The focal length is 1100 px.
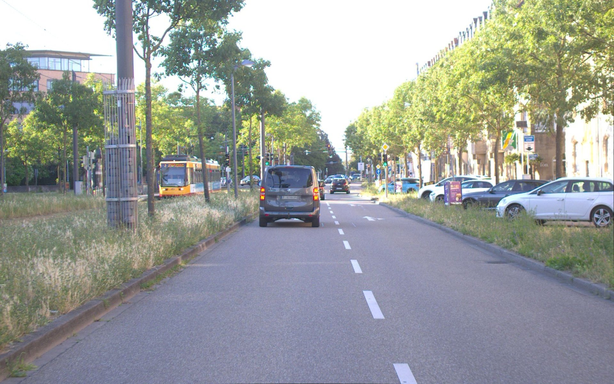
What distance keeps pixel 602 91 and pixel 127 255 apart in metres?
25.6

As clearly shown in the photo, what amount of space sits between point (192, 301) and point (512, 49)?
1041 inches

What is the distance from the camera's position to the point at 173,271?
16.7 meters

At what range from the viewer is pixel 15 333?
8874 mm

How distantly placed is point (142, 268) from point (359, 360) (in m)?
6.79

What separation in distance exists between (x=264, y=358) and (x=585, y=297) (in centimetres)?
667

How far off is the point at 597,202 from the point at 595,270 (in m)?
15.4

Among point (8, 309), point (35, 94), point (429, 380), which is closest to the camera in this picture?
point (429, 380)

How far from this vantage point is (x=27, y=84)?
169ft

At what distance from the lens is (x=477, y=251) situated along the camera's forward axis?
2386 cm

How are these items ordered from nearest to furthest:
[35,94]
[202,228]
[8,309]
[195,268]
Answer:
[8,309]
[195,268]
[202,228]
[35,94]

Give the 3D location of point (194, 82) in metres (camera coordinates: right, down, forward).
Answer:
(-3.85, -3.65, 38.10)

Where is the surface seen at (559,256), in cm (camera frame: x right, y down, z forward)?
(438, 116, 1890)

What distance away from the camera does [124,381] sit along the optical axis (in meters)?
8.12

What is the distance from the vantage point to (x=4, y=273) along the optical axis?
11.4m

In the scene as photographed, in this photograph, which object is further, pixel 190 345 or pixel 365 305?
pixel 365 305

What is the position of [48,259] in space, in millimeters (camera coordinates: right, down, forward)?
(-2917, 802, 12472)

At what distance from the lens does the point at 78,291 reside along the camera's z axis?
11373 millimetres

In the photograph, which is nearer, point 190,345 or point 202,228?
point 190,345

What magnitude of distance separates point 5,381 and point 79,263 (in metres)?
4.84

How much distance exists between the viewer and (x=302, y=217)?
106ft

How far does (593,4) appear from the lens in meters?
23.7
